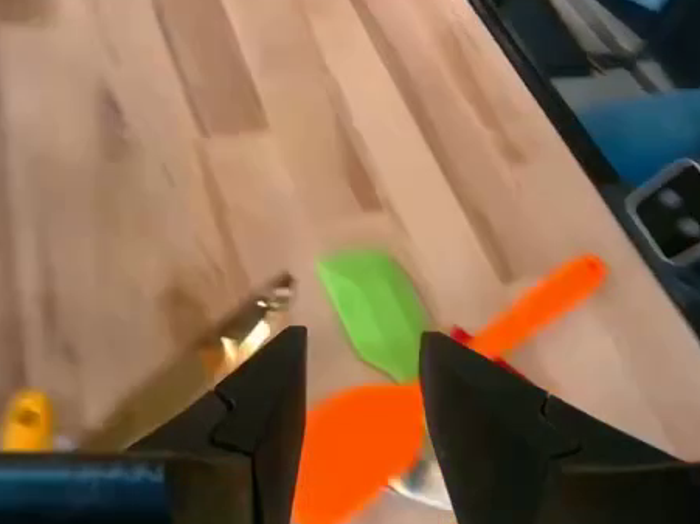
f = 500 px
What's the z-distance of the point at <452, 14> from the camera? Round it. Roughly 37 cm from the viewpoint.
Depth reading at the point at <575, 72>? Round it. Approximately 178 cm.
How far is it from the point at <564, 312> over to the point at <660, 42>? Round it. Around 214 cm.
depth of the point at <28, 399>
Round it. Around 18 cm.
Distance from camera: which is greater, the point at <660, 42> or the point at <564, 312>? The point at <660, 42> is the more distant one.
